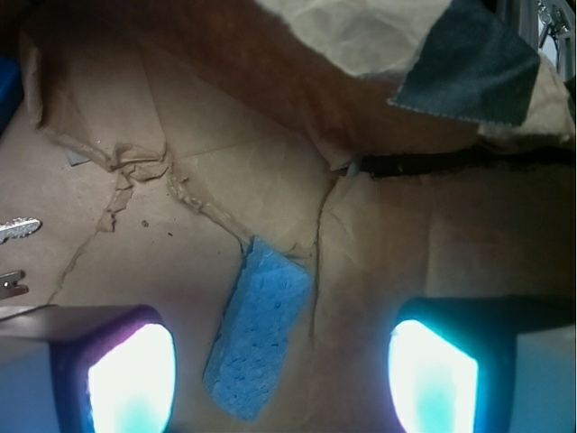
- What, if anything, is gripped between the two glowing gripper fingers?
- nothing
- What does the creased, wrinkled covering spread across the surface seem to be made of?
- brown paper
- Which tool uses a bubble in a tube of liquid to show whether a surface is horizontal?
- a spirit level
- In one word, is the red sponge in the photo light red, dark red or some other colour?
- Blue
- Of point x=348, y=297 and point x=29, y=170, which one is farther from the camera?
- Point x=348, y=297.
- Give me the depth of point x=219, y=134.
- 13.4cm.
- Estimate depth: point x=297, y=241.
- 14.6cm.
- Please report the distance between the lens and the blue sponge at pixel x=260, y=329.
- 12.2cm.
